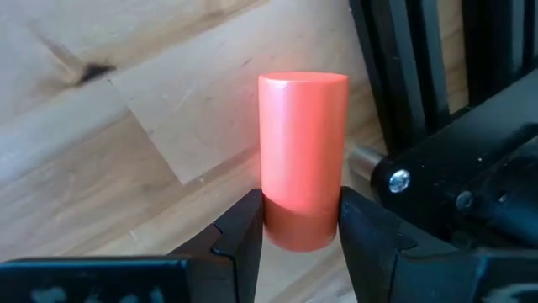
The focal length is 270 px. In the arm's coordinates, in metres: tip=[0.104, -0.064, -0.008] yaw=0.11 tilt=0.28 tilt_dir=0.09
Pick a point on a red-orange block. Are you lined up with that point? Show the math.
Red-orange block: pixel (303, 160)
Going straight down, the gripper lands at: (300, 199)
Gap right in the image ≈ -0.005 m
Gap up in the image ≈ 0.024 m
Image right, in the arm's axes = (cos(yaw), sin(yaw)) = (cos(0.11), sin(0.11)) = (0.994, 0.110)
Image up, in the arm's axes = (-sin(yaw), cos(yaw)) = (-0.110, 0.994)
Move = gap right · image right + gap up · image up = -0.005 · (0.994, 0.110) + 0.024 · (-0.110, 0.994) = (-0.008, 0.023) m
New position = tip + move = (0.104, -0.064) + (-0.008, 0.023) = (0.096, -0.041) m
Distance to move = √((-0.008)² + 0.023²) = 0.024 m
Lined up (within 0.02 m)? 0.024 ≥ 0.02, so no
